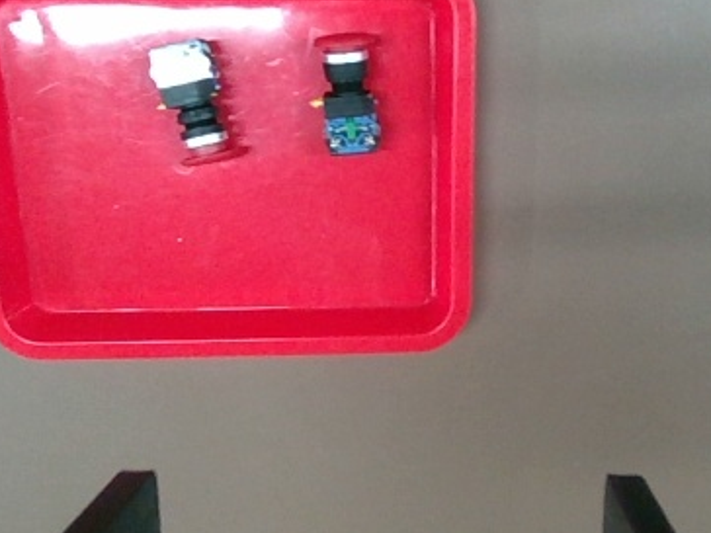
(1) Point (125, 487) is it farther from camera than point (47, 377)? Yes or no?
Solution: no
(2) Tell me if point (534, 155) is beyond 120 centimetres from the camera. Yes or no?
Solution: no
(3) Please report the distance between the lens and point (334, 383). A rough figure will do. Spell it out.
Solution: fifty-eight centimetres
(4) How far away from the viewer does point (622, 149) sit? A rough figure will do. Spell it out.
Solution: fifty-two centimetres
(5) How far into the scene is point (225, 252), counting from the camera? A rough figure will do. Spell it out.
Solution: fifty-five centimetres
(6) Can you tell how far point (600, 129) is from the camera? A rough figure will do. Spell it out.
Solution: fifty-two centimetres
